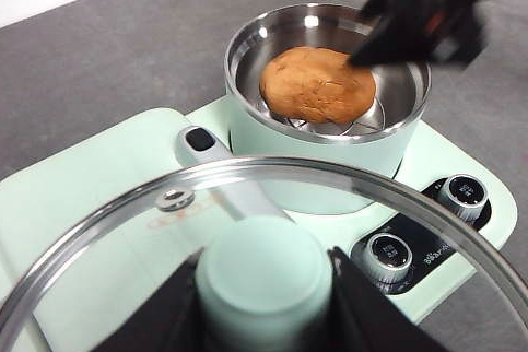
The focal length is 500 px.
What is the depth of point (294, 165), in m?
0.189
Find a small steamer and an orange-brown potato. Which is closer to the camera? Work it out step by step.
Small steamer: pixel (323, 172), depth ~ 18.8 cm
Orange-brown potato: pixel (317, 86), depth ~ 37.9 cm
Comparison: 18.8 < 37.9
Closer: small steamer
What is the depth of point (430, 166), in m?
0.425
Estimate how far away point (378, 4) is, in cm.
39.8
